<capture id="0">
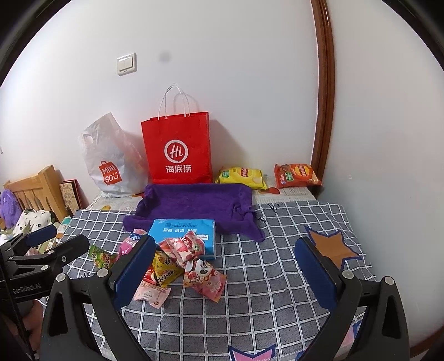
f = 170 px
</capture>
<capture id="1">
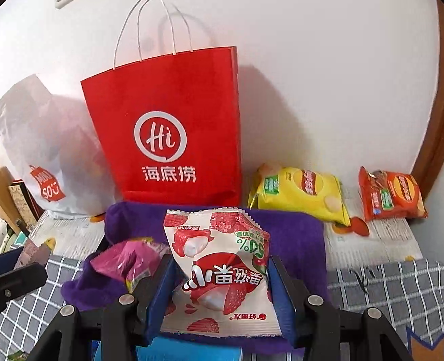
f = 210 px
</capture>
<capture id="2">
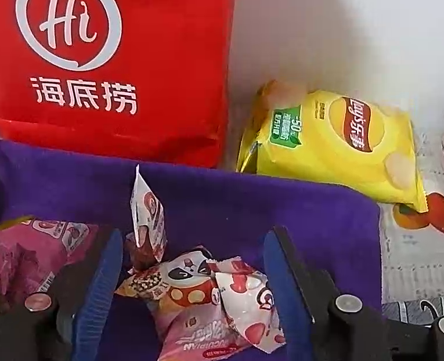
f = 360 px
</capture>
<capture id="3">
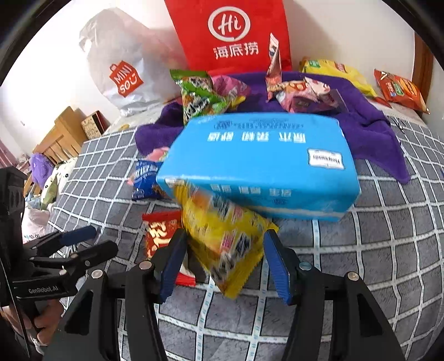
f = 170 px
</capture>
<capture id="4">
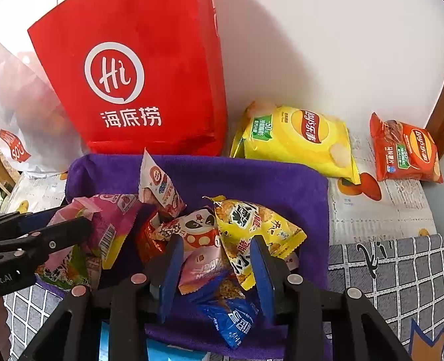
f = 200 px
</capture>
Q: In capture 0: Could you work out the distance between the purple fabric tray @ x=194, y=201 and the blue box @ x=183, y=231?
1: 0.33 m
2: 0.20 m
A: 2
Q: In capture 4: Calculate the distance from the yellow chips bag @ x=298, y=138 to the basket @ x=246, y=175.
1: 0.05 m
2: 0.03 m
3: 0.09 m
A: 3
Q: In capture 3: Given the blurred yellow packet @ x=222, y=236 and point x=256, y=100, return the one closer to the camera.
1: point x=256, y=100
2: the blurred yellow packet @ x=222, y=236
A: 2
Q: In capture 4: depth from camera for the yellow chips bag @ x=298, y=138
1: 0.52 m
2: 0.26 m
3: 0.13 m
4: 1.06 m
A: 2
